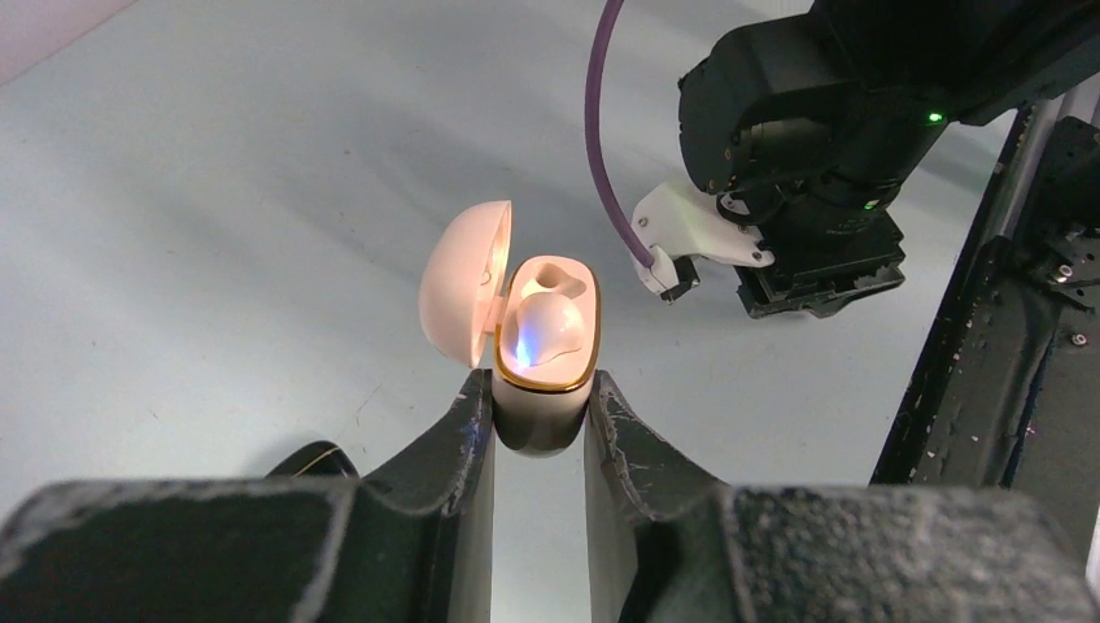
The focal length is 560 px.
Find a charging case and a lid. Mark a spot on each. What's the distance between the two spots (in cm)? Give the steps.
Charging case: at (467, 312), depth ~ 11.7 cm
Lid: at (467, 262), depth ~ 12.0 cm
Offset in the image plane ~ 1.1 cm
Depth offset = 12.0 - 11.7 = 0.3 cm
Straight-line distance = sqrt(offset in the image plane**2 + depth offset**2) = sqrt(1.1**2 + 0.3**2) = 1.1 cm
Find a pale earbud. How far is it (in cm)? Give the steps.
Location: (548, 314)
Edges: (550, 292), (550, 360)
Size in the image = 360 - 292 = 68 px
True size ~ 1.4 cm
Distance = focal length * true size / size in the image = 560 * 1.4 / 68 = 11.5 cm
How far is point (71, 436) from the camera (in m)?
0.34
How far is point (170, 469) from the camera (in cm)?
34.1
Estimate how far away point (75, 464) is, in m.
0.34
